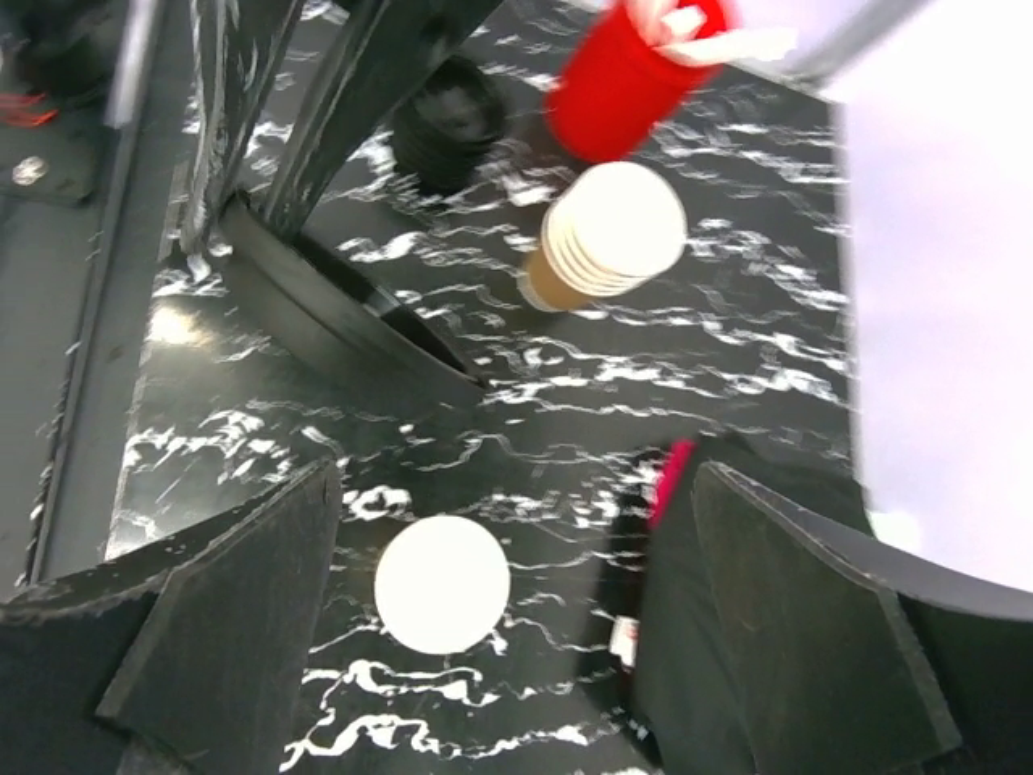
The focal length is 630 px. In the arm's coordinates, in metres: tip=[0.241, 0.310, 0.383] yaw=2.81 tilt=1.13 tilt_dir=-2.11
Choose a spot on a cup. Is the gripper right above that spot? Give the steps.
Cup: pixel (441, 585)
Spot straight below the gripper: (331, 517)
Gap right in the picture ≈ 0.061 m
Gap up in the picture ≈ -0.047 m
Picture right, in the arm's axes = (cos(yaw), sin(yaw)) = (cos(2.81), sin(2.81)) = (-0.946, 0.326)
Picture up, in the arm's axes = (-sin(yaw), cos(yaw)) = (-0.326, -0.946)
Move = gap right × picture right + gap up × picture up = 0.061 × (-0.946, 0.326) + (-0.047) × (-0.326, -0.946) = (-0.042, 0.064) m
Goal = tip + move = (0.241, 0.310) + (-0.042, 0.064) = (0.199, 0.374) m
Length of the move = √((-0.042)² + 0.064²) = 0.077 m
Lined up (within 0.02 m)? 0.077 ≥ 0.02, so no
